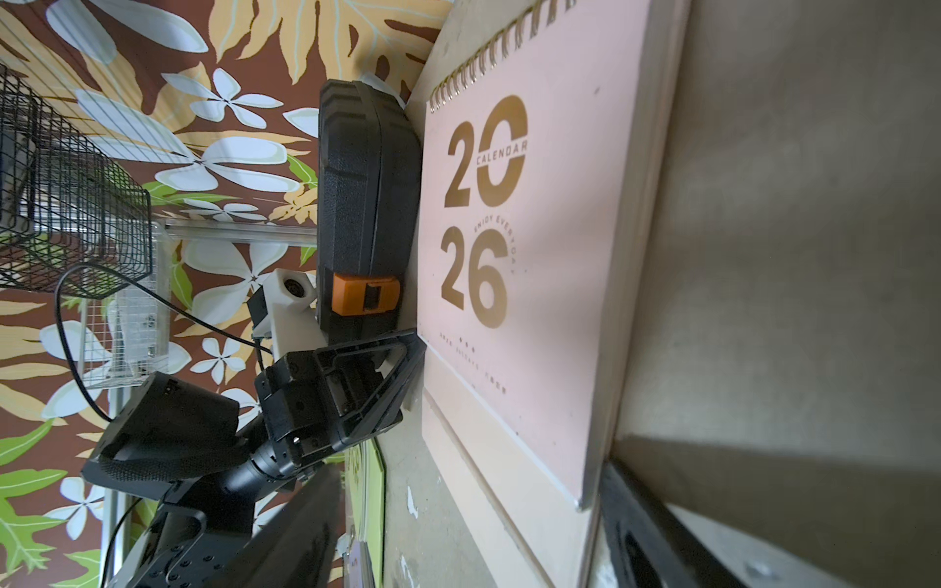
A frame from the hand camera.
gap between jaw tips and the black case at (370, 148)? In cm, please. Use a full sentence.
Answer: The gap from the gripper tips to the black case is around 20.1 cm.
